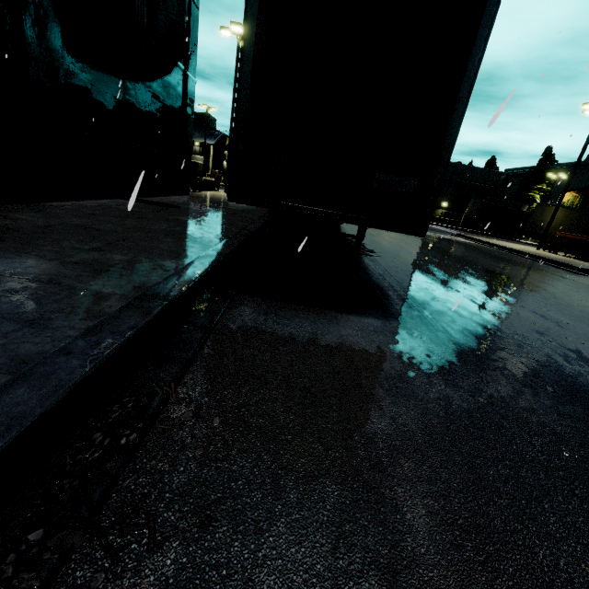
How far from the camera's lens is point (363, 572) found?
1.28 meters

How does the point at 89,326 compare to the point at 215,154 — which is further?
the point at 215,154

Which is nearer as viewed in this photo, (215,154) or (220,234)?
(220,234)

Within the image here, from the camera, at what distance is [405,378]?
9.18 feet

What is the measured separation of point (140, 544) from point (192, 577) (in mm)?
264

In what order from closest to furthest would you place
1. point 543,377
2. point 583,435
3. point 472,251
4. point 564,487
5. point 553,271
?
point 564,487, point 583,435, point 543,377, point 553,271, point 472,251

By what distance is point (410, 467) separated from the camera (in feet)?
6.04

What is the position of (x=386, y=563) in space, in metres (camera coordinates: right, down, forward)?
(0.41, 1.21, 1.33)

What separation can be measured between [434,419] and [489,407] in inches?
26.5

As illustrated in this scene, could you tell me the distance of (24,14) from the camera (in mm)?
5363

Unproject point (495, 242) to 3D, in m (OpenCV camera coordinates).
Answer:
(15.78, -4.08, 23.11)

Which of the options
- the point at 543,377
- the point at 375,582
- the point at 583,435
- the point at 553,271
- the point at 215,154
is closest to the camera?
the point at 375,582

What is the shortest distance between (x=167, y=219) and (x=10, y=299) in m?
5.15

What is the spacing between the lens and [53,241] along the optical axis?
3982mm

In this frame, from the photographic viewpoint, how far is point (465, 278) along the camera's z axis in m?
8.13

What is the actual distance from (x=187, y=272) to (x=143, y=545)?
9.35 ft

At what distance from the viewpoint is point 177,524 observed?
1.33 metres

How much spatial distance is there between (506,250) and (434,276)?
16044 mm

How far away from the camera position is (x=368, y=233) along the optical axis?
15.2 meters

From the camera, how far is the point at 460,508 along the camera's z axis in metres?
1.64

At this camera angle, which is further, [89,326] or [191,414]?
[89,326]

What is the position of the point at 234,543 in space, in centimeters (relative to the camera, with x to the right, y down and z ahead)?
(-27, 110, 130)

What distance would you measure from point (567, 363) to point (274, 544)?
4.42 meters
